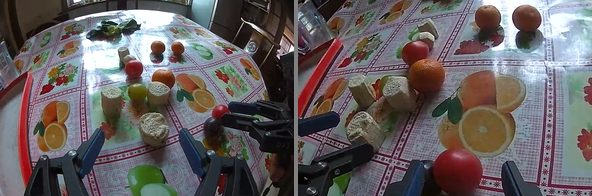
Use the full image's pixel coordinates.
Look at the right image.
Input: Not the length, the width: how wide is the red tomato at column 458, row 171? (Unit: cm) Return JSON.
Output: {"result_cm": 3.3}
